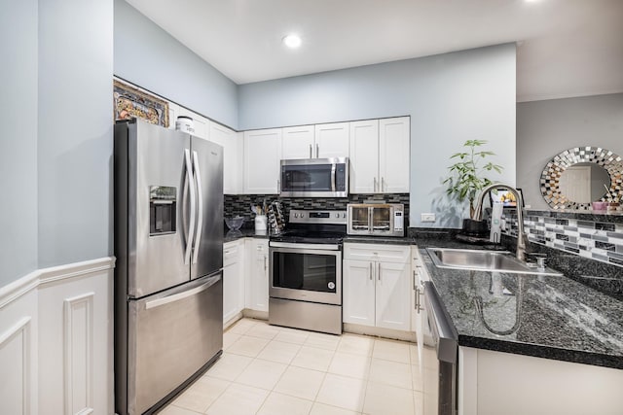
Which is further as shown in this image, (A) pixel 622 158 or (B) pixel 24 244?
(A) pixel 622 158

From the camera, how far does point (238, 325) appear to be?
290 centimetres

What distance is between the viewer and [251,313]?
305 centimetres

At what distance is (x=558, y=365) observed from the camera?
2.28 ft

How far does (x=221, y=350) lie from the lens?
88.9 inches

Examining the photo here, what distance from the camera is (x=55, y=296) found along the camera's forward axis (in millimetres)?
1310

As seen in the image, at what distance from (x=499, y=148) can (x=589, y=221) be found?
4.93 ft

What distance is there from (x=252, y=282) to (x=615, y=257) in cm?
271

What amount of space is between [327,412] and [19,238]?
5.90 feet

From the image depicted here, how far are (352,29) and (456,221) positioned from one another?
1999 mm

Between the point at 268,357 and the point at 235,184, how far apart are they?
1941 millimetres

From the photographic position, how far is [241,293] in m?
2.95

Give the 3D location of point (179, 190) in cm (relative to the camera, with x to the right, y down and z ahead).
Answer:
(-86, -11, 180)

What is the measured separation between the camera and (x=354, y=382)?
1979 mm

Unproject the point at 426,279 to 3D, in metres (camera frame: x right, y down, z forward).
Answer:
(0.66, 0.41, 1.59)

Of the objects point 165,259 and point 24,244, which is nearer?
point 24,244

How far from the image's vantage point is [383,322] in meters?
2.60

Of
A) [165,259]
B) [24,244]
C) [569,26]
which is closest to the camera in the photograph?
[24,244]

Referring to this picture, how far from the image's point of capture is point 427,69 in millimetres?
2787

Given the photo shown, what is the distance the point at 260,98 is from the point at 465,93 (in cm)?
223

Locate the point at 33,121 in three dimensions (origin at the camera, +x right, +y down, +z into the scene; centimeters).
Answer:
(-121, -38, 120)

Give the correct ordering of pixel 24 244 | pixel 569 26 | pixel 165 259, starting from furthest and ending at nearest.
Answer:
pixel 569 26
pixel 165 259
pixel 24 244
